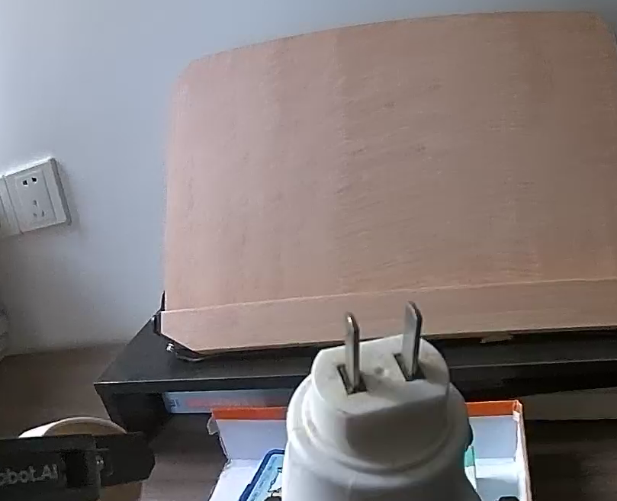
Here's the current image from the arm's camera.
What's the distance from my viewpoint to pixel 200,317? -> 43.8 cm.
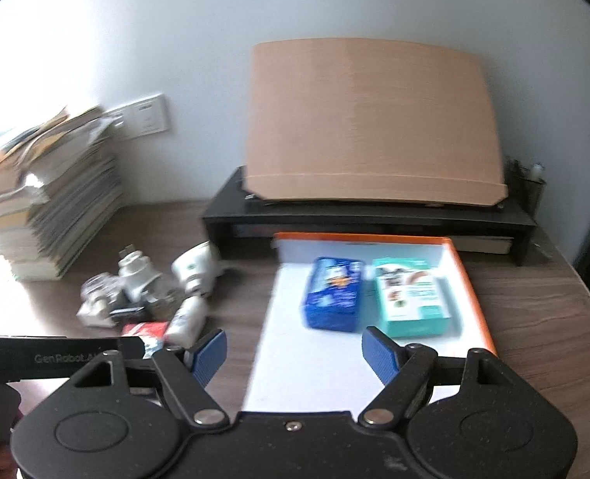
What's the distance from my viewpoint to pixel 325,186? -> 37.4 cm.
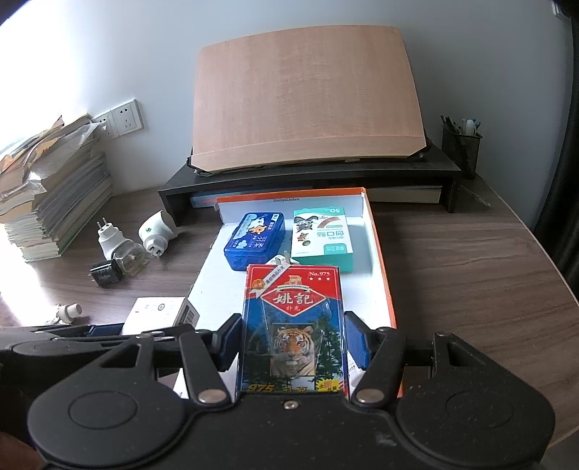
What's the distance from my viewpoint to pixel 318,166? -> 38.1 cm.
